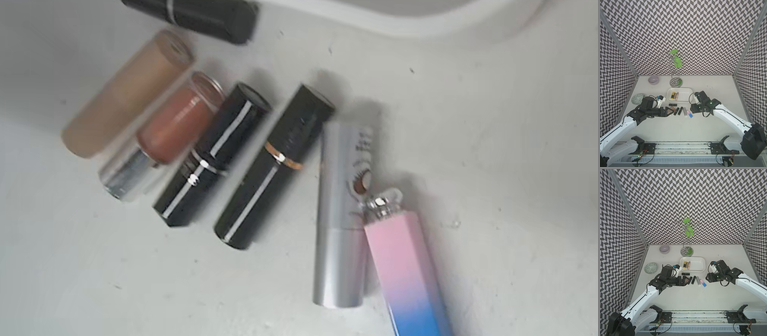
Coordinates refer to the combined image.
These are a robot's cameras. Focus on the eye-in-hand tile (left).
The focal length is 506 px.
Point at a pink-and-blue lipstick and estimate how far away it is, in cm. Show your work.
Position in the image: (414, 310)
Endpoints: (384, 298), (438, 282)
Apparent size = √((438 − 384)² + (298 − 282)²) = 56 px
True size ≈ 2.4 cm
Depth = focal length × true size ÷ apparent size = 506 × 2.4 ÷ 56 = 21.7 cm
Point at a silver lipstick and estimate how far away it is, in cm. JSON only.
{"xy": [339, 225], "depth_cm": 22.1}
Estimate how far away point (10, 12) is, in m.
0.321
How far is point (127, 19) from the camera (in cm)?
28.6
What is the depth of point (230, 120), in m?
0.244
